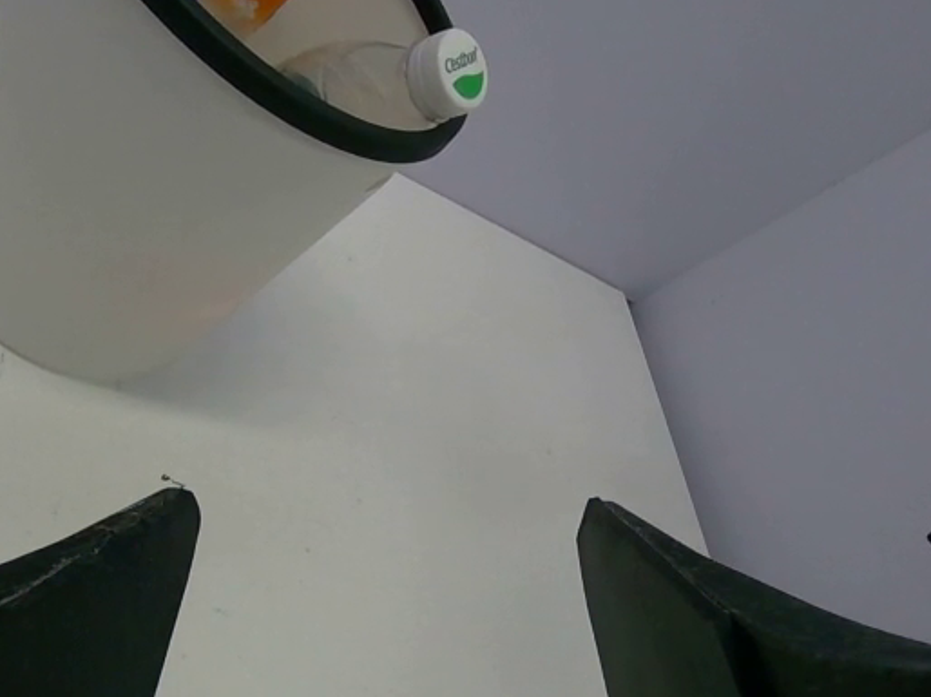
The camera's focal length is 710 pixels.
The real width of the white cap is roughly 3.2 cm.
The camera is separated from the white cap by 27.9 cm.
